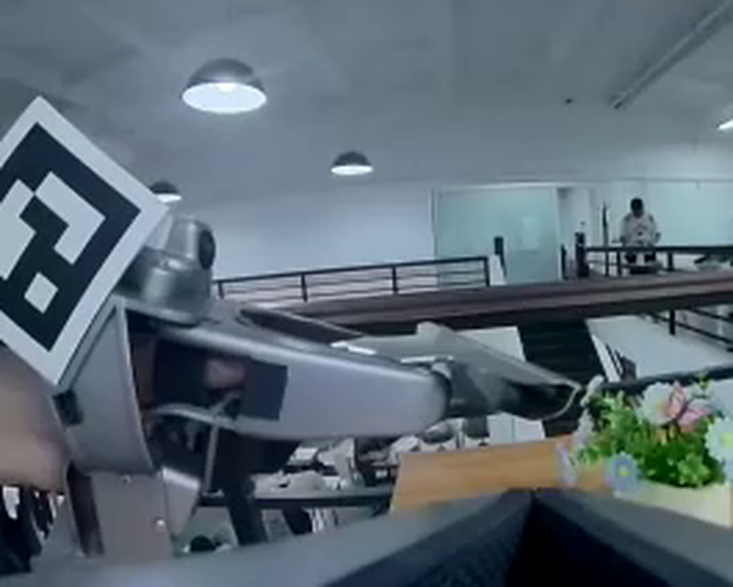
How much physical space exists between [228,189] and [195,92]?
335.3 cm

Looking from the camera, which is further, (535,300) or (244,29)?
(244,29)

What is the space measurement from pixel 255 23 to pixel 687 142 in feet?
17.05

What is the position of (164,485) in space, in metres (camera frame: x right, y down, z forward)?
(-0.086, 0.076, 0.169)

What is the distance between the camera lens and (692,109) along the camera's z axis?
13.330 feet

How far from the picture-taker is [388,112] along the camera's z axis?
16.329ft

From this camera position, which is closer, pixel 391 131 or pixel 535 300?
pixel 535 300

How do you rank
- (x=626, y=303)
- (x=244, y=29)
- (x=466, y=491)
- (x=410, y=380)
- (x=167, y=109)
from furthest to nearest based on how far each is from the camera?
(x=167, y=109)
(x=244, y=29)
(x=626, y=303)
(x=466, y=491)
(x=410, y=380)

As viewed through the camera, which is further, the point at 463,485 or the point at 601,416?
the point at 463,485

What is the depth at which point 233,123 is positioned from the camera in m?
5.30

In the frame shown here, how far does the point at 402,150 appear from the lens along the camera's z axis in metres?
5.11

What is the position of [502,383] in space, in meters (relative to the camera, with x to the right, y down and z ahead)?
(0.049, 0.035, 0.150)

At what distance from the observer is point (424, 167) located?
5.13m

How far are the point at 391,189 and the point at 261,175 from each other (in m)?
1.69

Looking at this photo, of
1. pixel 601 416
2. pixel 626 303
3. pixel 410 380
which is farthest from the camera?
pixel 626 303

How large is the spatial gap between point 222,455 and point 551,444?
533mm

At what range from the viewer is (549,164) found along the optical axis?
4.76 m

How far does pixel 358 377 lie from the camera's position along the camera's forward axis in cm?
14.8

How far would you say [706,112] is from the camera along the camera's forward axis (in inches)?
157.91

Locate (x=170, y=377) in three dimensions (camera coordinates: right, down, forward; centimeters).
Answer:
(-7.1, 2.9, 15.5)

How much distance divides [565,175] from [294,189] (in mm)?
3474

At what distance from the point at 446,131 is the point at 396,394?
5.26 m

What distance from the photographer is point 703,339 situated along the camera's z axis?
2.96 meters
